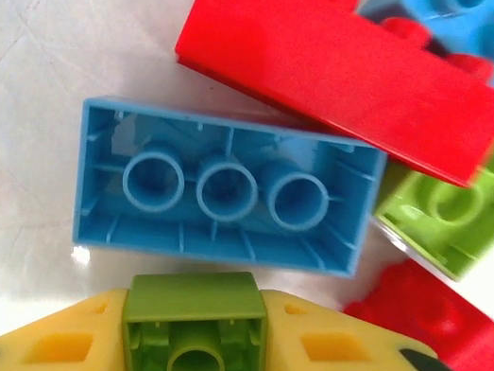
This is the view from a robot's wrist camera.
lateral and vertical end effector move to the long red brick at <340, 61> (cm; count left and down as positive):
(-2.6, -6.1)
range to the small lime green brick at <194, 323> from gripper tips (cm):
1.0
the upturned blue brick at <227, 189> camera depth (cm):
8.9
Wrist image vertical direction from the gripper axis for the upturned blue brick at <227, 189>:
up
